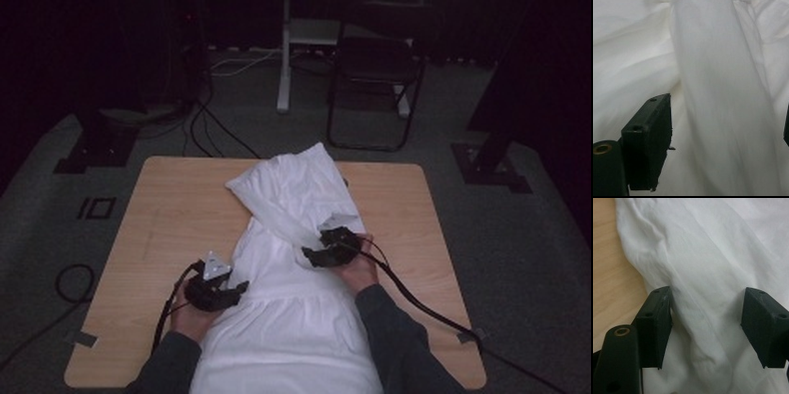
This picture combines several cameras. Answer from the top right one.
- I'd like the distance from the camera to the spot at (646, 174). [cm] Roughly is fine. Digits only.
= 7
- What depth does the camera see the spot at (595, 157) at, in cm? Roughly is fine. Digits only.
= 6
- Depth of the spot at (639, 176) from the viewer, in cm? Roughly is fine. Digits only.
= 7
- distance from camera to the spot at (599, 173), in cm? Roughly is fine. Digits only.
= 6
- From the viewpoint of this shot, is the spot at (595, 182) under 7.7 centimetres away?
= yes
